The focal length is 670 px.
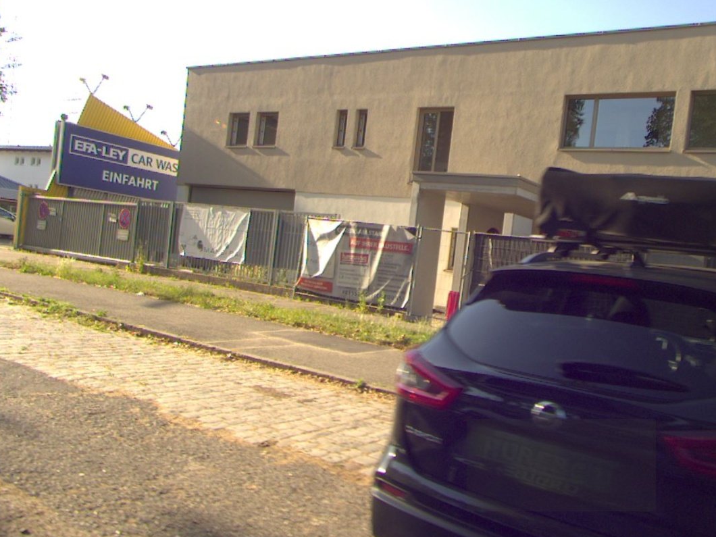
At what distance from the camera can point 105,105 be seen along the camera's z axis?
1122 inches

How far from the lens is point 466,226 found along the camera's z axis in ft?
53.4

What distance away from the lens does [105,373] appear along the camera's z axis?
726cm

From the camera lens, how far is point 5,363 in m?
7.47

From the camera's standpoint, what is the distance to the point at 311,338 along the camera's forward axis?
1030cm

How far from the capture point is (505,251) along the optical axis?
13.2 meters

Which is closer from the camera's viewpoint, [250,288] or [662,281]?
[662,281]

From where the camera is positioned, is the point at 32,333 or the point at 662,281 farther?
the point at 32,333

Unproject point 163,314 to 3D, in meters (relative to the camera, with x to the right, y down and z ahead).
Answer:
(-3.18, 0.74, 11.63)

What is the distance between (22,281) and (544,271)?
1403 cm

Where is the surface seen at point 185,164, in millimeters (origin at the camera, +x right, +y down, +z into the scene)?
(-6705, -3946, 27858)

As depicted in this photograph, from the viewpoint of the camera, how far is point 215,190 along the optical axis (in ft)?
89.0

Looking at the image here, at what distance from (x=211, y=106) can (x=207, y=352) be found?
1985 cm

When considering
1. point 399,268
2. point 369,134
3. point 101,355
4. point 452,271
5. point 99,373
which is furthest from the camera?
point 369,134

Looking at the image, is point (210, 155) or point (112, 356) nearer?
point (112, 356)

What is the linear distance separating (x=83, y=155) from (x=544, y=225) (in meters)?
27.4

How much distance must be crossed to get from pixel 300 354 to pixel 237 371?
123cm

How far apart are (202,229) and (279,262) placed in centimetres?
314

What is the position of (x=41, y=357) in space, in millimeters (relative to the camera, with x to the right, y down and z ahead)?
(-3486, 969, 7988)

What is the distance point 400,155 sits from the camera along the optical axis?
2116 centimetres

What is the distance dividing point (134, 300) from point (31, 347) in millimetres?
4825

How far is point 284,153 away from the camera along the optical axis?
24416mm

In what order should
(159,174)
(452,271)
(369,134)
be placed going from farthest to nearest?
(159,174), (369,134), (452,271)
